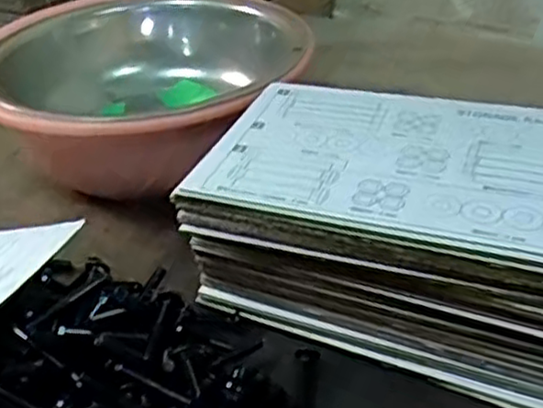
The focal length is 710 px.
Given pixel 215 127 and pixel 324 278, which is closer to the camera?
pixel 324 278

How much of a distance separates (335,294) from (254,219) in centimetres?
8.7

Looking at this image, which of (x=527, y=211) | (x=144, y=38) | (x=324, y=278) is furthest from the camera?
(x=144, y=38)

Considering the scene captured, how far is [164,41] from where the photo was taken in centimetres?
85.6

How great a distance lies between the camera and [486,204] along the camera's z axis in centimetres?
48.9

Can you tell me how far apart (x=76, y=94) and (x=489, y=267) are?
0.57 metres

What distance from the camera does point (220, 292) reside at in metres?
0.60

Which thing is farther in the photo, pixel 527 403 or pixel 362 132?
pixel 362 132

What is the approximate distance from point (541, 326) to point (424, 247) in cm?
9.2

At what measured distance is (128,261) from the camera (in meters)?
0.69

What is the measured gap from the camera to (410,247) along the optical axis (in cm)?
46.6

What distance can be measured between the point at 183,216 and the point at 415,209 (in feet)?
0.55

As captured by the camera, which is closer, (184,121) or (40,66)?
(184,121)

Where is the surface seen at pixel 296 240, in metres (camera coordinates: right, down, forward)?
(0.018, 0.025, 0.503)

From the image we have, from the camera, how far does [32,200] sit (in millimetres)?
760

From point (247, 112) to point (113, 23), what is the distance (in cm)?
30.4

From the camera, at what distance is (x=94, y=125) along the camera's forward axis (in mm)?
634

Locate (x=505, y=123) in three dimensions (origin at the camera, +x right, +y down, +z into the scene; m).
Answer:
(0.187, -0.064, 0.582)

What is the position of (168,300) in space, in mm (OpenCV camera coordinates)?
(-78, 73, 538)

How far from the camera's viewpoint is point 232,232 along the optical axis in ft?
1.70

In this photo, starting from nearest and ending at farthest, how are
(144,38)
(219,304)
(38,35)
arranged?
(219,304) < (38,35) < (144,38)

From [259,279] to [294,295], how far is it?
0.03 m

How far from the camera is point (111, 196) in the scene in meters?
0.75
